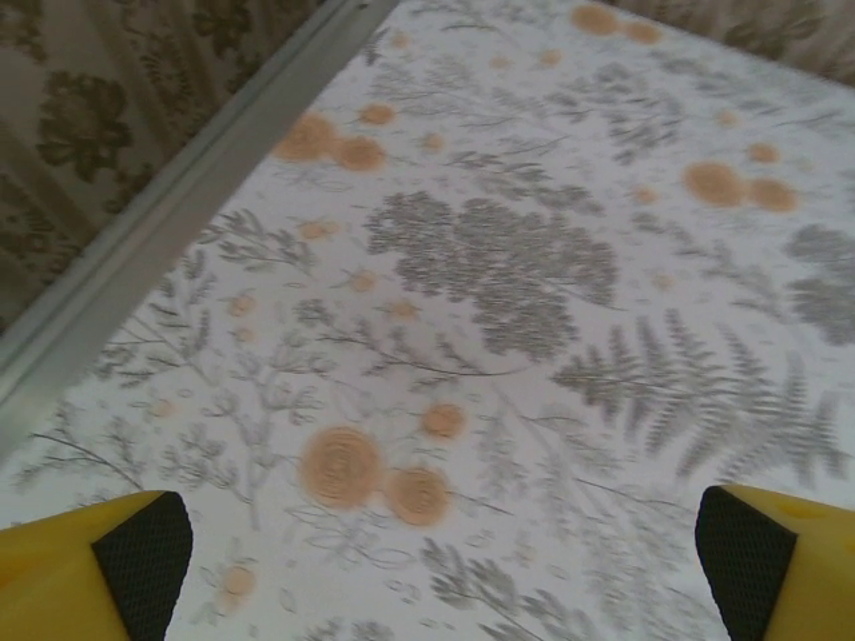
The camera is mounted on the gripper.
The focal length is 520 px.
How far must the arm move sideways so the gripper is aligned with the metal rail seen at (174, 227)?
Left 6.3 inches
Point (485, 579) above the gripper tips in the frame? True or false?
False
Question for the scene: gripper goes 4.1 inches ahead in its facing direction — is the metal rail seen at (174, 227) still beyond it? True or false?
True
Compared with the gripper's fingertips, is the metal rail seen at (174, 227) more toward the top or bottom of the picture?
Top
